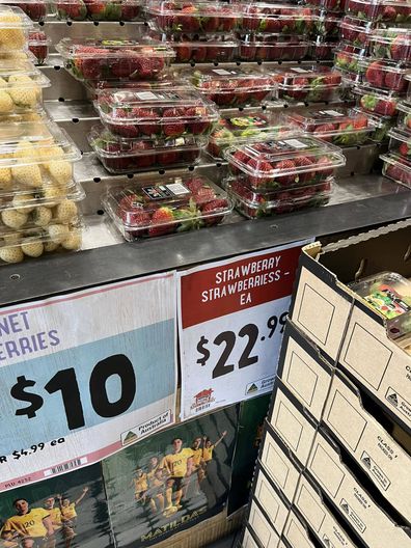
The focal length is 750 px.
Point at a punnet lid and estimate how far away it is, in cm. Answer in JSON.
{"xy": [165, 202], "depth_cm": 110.0}
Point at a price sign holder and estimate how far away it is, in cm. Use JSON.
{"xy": [234, 326], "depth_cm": 112.1}
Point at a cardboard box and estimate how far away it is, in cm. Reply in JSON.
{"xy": [304, 371], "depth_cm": 102.5}
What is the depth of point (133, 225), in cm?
105.5
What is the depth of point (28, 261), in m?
1.00
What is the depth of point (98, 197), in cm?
114.7
